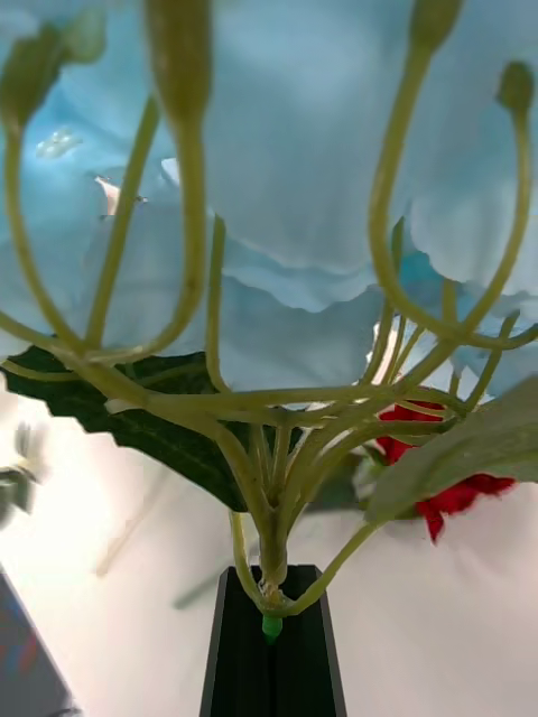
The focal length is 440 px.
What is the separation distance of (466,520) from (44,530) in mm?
506

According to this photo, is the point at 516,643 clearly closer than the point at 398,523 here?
Yes

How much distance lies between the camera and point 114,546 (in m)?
0.475

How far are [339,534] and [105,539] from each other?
28.5 cm

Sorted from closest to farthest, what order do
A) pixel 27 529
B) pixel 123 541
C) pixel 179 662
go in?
pixel 179 662, pixel 123 541, pixel 27 529

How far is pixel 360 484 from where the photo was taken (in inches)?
13.21

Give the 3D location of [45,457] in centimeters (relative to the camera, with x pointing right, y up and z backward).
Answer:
(-30.1, -13.5, -60.6)

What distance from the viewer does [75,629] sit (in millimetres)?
472

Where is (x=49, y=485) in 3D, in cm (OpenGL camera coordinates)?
(-28.3, -16.7, -58.0)

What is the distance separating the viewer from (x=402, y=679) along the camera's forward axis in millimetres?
283

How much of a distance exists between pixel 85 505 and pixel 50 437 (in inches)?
5.51

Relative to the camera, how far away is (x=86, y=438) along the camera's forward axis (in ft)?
1.853

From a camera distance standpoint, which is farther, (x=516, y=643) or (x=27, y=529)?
(x=27, y=529)

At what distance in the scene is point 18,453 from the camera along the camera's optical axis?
2.137 feet

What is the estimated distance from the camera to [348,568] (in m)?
0.324

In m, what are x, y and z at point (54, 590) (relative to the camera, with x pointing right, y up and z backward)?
(-0.245, -0.272, -0.512)

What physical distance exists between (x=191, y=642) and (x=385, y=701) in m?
0.175

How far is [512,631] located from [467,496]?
0.256ft

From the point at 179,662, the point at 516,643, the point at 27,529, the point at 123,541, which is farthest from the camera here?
the point at 27,529

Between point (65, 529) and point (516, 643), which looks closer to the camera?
point (516, 643)

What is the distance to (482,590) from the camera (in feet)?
0.894

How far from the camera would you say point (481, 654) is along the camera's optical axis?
0.263 meters

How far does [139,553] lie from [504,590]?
0.336 metres
